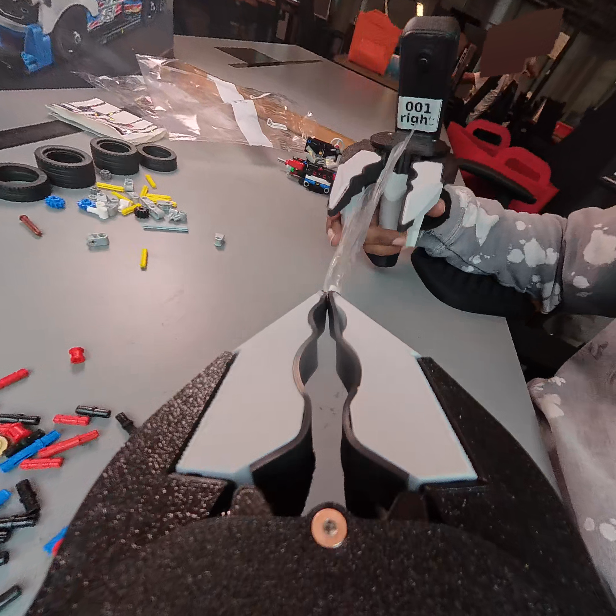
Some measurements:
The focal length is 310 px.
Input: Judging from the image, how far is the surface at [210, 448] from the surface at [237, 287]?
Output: 0.233 m
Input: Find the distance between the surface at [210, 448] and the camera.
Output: 0.068 m
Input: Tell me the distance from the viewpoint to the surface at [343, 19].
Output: 4.315 m
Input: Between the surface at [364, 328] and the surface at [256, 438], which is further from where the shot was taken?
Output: the surface at [364, 328]
